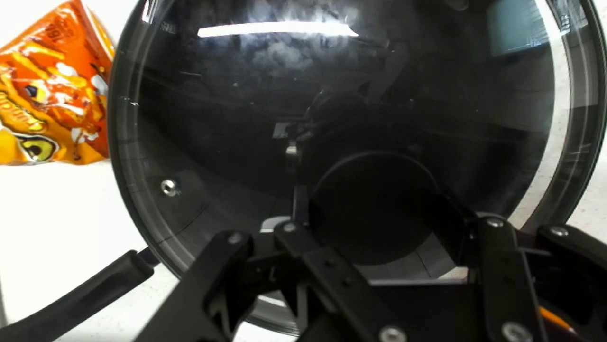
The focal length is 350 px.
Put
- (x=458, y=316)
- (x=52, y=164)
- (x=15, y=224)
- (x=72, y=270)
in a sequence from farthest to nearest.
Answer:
(x=72, y=270)
(x=15, y=224)
(x=52, y=164)
(x=458, y=316)

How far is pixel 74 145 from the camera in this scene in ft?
0.775

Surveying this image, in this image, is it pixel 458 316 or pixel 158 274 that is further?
pixel 158 274

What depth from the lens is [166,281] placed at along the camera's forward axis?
352mm

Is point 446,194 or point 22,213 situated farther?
point 22,213

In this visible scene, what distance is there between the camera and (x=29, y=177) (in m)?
0.303

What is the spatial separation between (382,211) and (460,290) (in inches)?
2.61

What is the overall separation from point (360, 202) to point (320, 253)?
6.2cm

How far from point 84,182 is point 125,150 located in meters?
0.147

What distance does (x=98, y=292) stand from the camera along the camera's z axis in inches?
9.96

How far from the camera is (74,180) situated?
11.99 inches

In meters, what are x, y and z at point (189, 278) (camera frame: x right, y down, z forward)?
(-0.032, 0.031, 0.095)

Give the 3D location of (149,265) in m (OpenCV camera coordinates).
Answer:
(-0.119, 0.075, 0.262)

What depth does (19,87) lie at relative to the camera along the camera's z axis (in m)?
0.214

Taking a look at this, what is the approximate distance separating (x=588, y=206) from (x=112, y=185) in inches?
17.18

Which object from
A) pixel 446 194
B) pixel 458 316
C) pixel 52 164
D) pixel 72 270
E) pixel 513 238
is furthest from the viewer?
pixel 72 270

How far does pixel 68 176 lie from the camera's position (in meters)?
0.303

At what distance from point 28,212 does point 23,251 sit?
0.154 ft

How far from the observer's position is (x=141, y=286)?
0.353 meters

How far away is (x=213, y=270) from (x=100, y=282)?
0.207 m

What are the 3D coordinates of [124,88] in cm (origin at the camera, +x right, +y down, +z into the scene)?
(-9.7, -4.2, 18.5)

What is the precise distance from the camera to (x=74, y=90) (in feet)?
0.753
